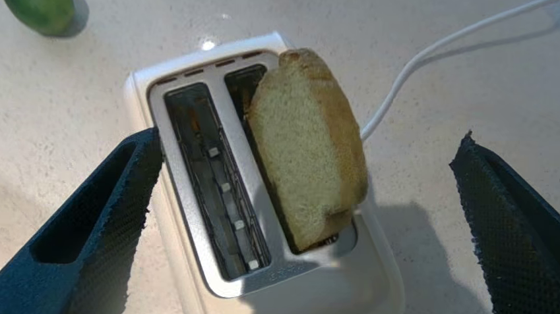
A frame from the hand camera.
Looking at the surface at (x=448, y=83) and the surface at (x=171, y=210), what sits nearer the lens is the surface at (x=171, y=210).
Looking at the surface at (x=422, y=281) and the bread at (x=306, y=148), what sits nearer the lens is the bread at (x=306, y=148).
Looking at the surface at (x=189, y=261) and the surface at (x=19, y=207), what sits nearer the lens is the surface at (x=189, y=261).
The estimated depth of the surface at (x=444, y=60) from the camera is fifty centimetres.
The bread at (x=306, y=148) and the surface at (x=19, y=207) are thirty-three centimetres apart.
